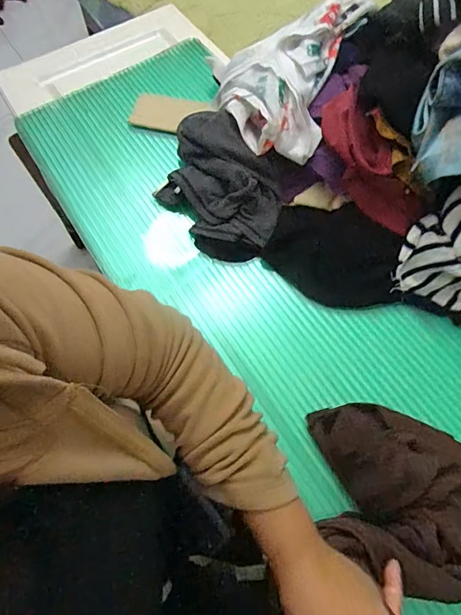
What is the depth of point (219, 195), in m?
0.617
